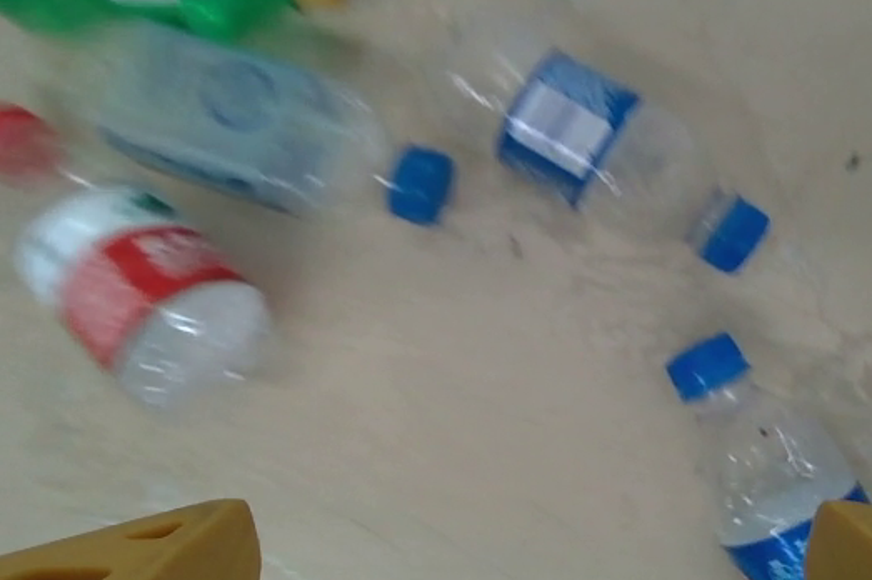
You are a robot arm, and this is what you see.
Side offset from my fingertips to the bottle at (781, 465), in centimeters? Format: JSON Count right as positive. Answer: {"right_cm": 8.9}
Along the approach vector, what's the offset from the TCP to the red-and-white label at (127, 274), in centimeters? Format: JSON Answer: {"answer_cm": 14.4}
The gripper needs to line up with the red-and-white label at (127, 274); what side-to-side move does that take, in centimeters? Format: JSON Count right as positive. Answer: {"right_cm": -14.7}
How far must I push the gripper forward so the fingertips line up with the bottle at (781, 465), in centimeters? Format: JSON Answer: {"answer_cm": 11.4}
